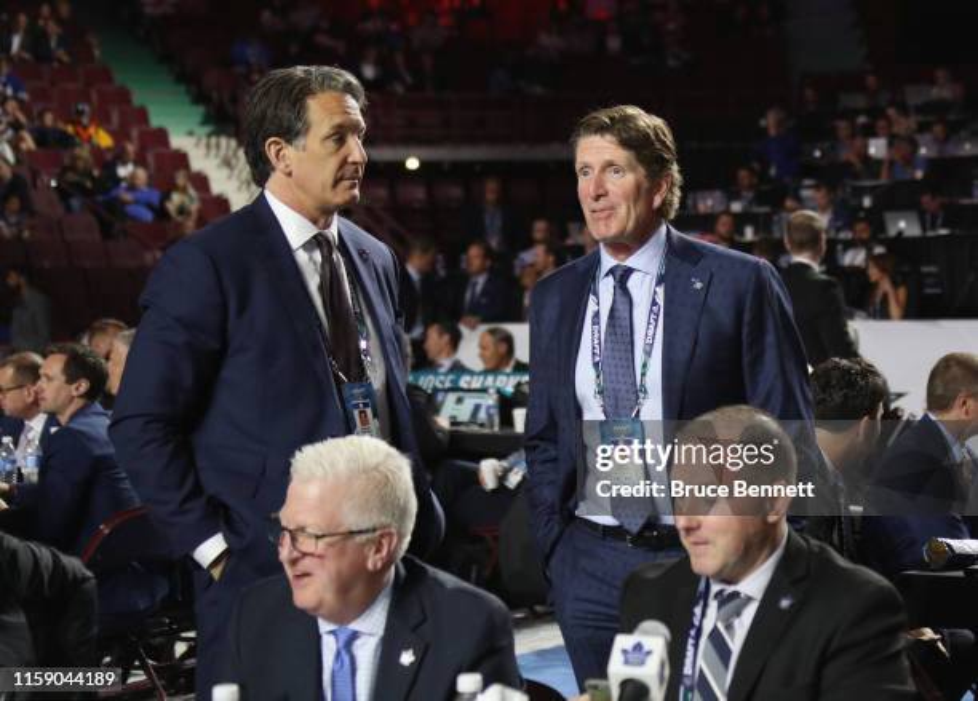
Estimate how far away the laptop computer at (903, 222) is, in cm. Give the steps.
Endpoints: (883, 224), (921, 224)
Real size ≈ 30.6 cm
Size in the image = 921 − 883 = 38 px
Focal length ≈ 1670 px
Distance from the camera = focal length × real size / size in the image = 1670 × 30.6 / 38 = 1344.8 cm
